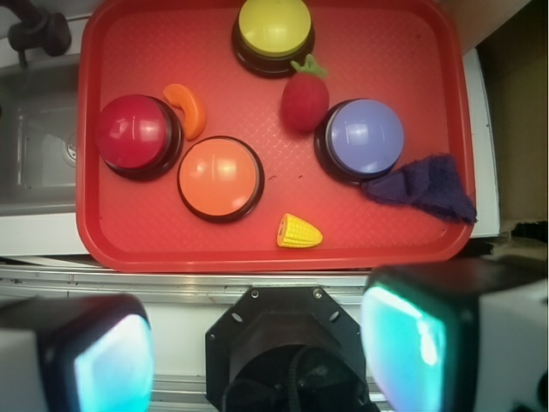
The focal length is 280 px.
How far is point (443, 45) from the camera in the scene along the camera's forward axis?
292 millimetres

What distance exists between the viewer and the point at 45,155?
0.298 meters

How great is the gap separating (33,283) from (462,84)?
0.512 metres

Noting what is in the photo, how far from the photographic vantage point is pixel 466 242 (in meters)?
0.284

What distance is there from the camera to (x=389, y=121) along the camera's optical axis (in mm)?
260

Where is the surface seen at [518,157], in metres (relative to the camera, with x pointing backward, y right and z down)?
(-0.277, 0.275, -0.056)

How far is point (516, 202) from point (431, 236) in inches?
4.07

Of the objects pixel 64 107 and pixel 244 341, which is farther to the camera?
pixel 64 107

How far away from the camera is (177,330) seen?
287 millimetres

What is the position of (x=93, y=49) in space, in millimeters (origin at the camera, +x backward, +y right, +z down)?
(-289, -181, -174)

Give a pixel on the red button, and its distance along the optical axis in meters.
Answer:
(134, 130), 0.259 meters

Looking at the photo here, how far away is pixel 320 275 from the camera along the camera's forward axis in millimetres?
285

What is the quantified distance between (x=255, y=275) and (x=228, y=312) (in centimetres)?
4.4

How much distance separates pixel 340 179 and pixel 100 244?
253 mm

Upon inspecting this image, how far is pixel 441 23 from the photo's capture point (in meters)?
0.287

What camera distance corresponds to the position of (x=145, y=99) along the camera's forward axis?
0.265m
